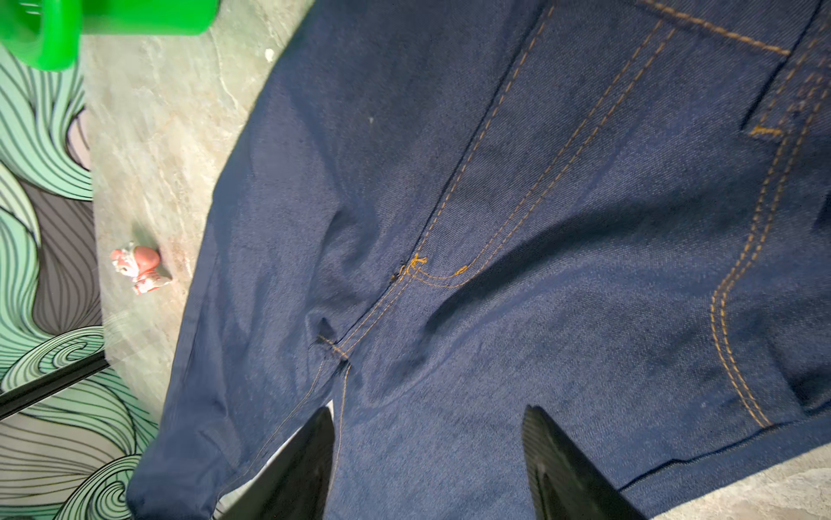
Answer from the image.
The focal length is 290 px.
- To bring the camera into contact with one of the small pink toy at pixel (136, 261) or the denim at pixel (520, 210), which needs less travel?
- the denim
- If this photo were converted to a disparity image with closer points shown lighter, which would be lighter, the small pink toy at pixel (136, 261) or the denim at pixel (520, 210)?
- the denim
- Which side of the denim at pixel (520, 210), left or right, should a spoon go if it must sit between the denim at pixel (520, 210) and the small pink toy at pixel (136, 261) in the picture?
- left
